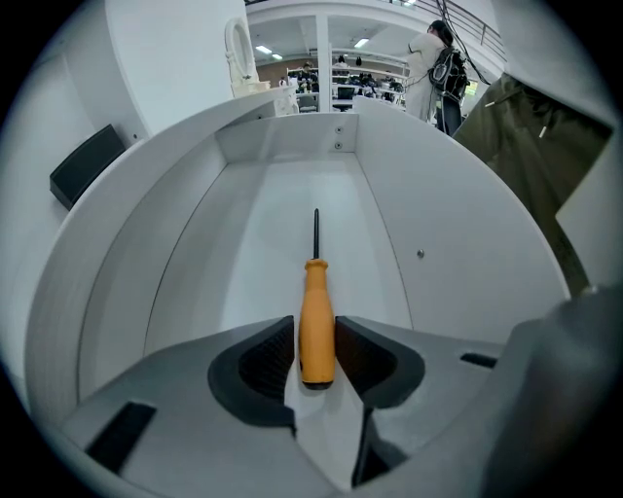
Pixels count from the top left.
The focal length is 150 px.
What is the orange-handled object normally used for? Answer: Turning screws
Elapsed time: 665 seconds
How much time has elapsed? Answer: 665 seconds
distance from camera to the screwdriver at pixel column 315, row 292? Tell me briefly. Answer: Roughly 0.108 meters from the viewpoint.
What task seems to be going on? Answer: Picking up or placing a screwdriver
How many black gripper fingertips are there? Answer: Two
